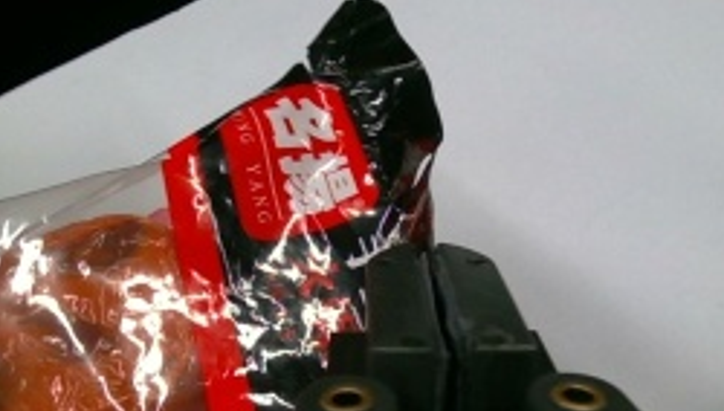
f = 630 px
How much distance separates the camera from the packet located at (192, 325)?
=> 11.0 centimetres
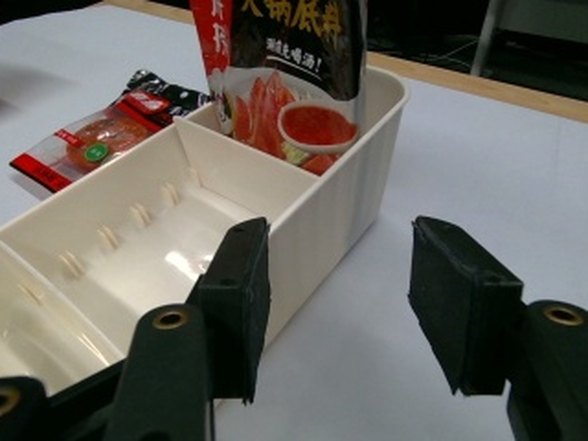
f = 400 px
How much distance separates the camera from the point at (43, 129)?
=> 37.2 centimetres
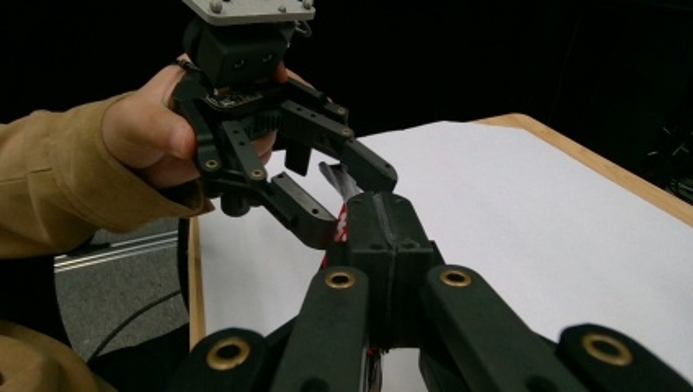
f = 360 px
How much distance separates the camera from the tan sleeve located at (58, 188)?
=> 26.6 centimetres
